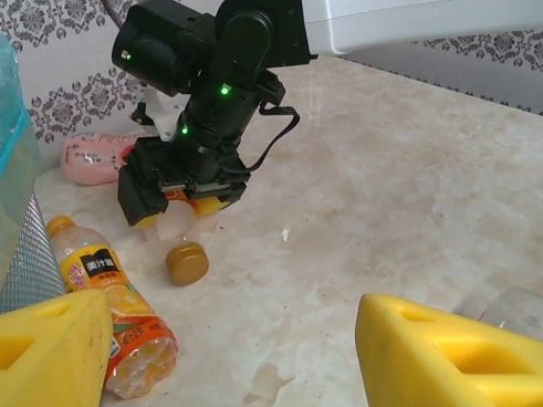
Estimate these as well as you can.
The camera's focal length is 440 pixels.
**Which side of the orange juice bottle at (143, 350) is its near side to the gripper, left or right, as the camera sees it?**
right

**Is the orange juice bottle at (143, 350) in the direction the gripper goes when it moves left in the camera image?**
yes

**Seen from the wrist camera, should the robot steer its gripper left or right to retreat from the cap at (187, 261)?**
right

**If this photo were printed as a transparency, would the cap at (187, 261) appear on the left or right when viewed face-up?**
left

